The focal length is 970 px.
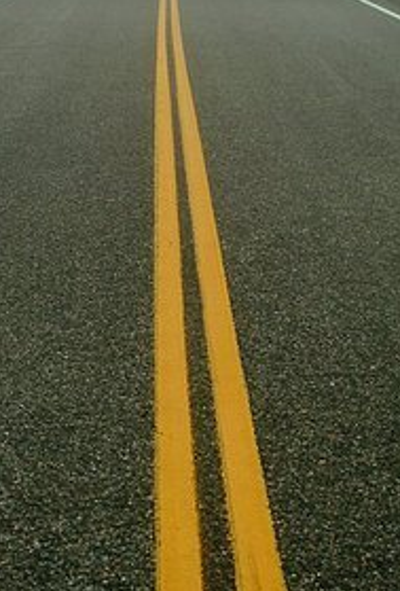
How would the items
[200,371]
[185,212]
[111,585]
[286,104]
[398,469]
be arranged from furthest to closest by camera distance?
[286,104], [185,212], [200,371], [398,469], [111,585]

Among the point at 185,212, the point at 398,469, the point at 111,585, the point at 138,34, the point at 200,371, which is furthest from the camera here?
the point at 138,34

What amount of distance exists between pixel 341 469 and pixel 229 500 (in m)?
0.42

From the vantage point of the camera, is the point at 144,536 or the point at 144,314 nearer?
the point at 144,536

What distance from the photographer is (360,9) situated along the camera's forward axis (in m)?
16.9

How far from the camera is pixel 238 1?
18437mm

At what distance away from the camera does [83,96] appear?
30.3 feet

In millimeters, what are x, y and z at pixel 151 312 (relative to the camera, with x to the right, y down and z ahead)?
(-221, 73, 4433)

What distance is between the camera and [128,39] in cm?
1302

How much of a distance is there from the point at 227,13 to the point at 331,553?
47.3ft

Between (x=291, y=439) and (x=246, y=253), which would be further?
(x=246, y=253)

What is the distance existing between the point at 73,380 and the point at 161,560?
3.79 feet

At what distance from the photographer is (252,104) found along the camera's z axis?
882 centimetres

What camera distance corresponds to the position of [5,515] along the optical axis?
3.00 metres

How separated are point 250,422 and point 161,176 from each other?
11.0ft

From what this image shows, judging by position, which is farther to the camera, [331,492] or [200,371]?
[200,371]

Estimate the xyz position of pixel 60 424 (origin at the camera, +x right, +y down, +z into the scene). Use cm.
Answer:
(-50, 45, 350)

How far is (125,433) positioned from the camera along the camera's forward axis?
3.44 meters

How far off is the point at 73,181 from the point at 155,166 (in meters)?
0.65

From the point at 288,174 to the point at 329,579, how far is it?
422 cm

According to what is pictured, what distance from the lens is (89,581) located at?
8.95ft

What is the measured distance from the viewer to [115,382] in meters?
3.80

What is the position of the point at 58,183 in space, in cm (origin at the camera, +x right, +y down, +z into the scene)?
(-95, -75, 645)
